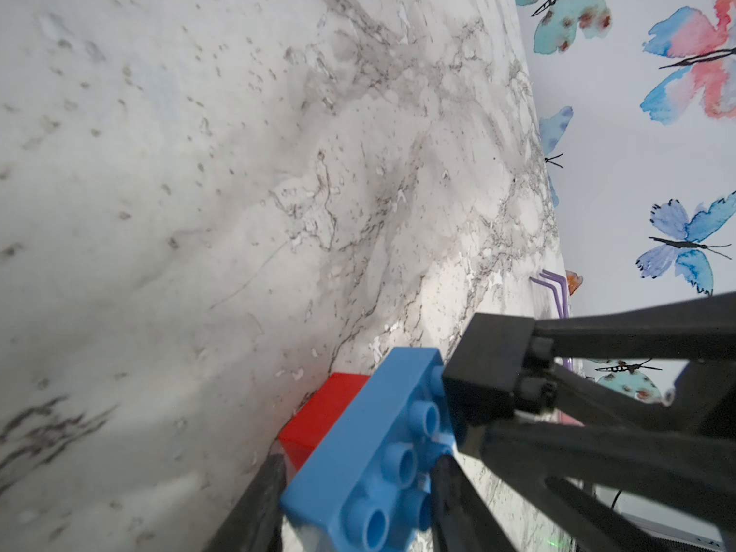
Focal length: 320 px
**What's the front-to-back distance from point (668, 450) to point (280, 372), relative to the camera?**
approximately 35 millimeters

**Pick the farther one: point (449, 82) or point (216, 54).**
point (449, 82)

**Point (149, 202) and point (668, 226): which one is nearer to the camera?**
point (149, 202)

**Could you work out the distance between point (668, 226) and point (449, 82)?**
approximately 477 millimeters

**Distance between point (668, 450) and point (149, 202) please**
approximately 134 millimeters

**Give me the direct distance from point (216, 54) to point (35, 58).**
approximately 47 millimeters

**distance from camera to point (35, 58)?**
approximately 70 millimeters

